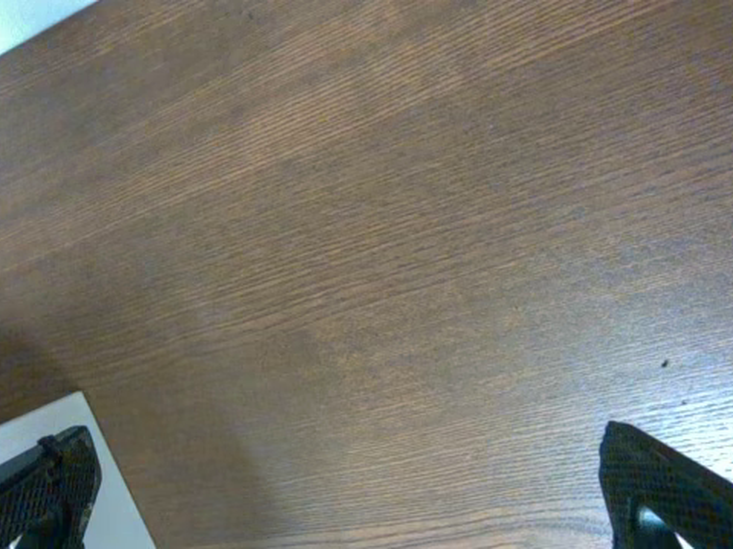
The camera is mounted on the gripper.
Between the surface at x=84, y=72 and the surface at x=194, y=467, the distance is 0.290 m.
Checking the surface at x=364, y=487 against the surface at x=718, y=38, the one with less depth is the surface at x=718, y=38.
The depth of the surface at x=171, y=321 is 0.338 m.
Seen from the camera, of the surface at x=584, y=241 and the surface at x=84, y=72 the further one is the surface at x=84, y=72.
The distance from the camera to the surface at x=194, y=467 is 0.345 m.
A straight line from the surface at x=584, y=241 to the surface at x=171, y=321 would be 0.268 m long.
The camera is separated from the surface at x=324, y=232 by 0.312 m.
